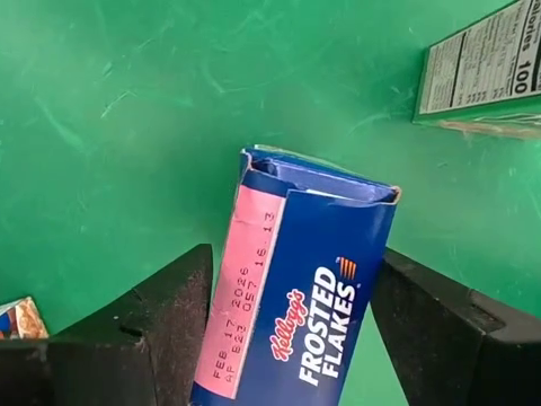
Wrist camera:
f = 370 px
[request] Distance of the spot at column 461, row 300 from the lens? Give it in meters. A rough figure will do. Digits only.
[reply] 0.07
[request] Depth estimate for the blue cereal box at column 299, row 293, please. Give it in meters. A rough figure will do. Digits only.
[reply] 0.09
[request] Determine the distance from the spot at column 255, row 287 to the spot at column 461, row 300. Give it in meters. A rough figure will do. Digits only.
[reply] 0.04
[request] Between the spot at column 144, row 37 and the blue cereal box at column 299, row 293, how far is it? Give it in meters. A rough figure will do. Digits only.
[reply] 0.17
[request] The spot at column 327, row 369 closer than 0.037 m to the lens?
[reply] No.
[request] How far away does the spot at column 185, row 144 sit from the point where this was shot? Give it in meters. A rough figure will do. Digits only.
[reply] 0.20
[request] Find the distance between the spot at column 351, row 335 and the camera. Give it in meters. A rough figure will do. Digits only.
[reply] 0.09
